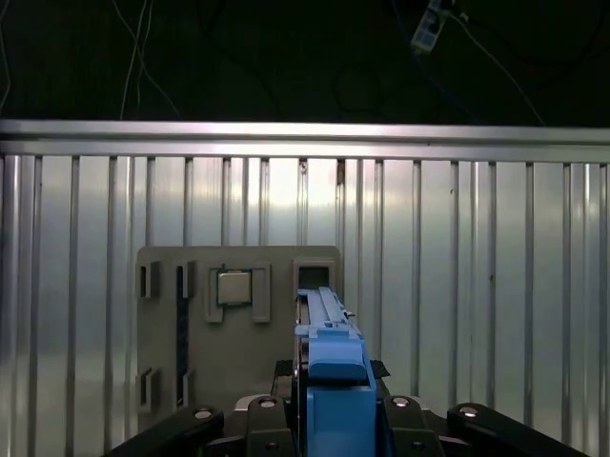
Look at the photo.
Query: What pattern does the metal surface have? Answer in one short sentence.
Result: It has parallel straight grooves running along it.
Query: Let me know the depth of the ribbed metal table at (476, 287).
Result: Maybe 39.8 cm.
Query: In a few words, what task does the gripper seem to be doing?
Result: Handling a blue part at a grey plate
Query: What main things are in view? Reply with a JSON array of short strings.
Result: ["metal surface", "grey plate", "blue part", "black gripper", "cables", "power strip"]
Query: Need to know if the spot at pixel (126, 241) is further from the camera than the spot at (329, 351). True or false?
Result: true
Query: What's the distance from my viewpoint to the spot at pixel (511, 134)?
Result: That's 39.5 cm.
